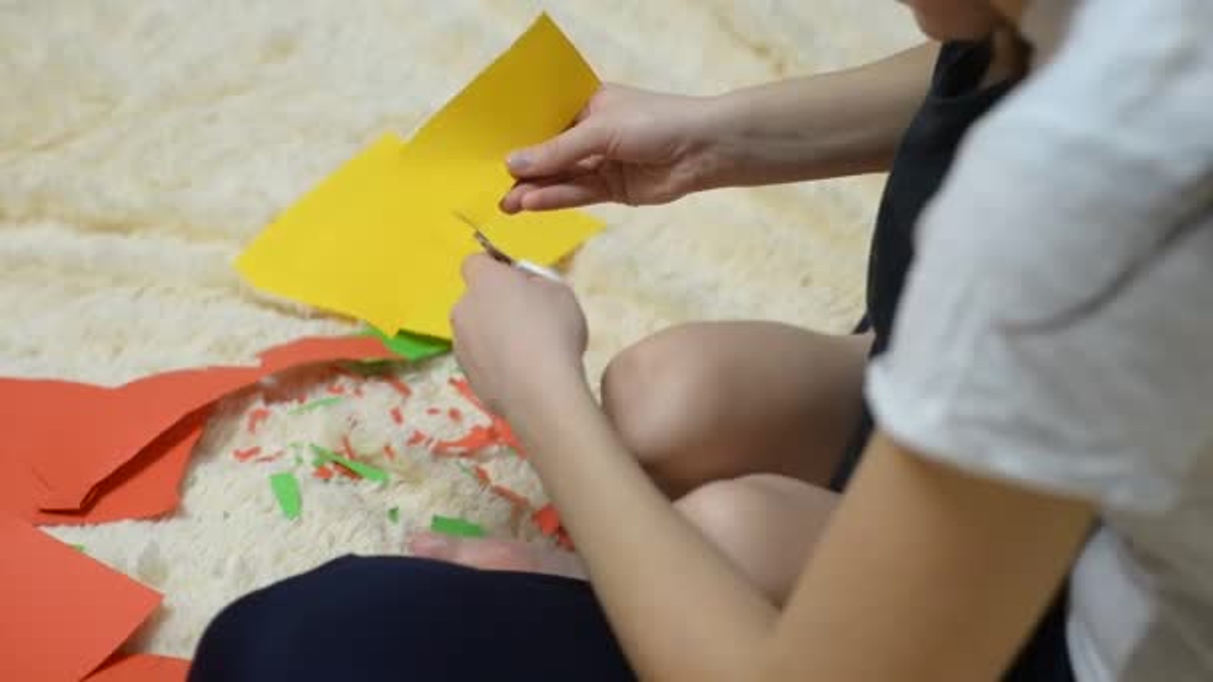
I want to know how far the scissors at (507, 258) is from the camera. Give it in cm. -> The depth is 118.5 centimetres.
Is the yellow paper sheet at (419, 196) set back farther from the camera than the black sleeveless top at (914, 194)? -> Yes
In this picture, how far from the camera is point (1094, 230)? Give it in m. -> Close to 0.786 metres.
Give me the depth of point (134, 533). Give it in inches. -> Depth: 50.4 inches.
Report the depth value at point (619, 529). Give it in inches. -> It's about 38.8 inches away.
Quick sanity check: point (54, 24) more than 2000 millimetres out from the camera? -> No
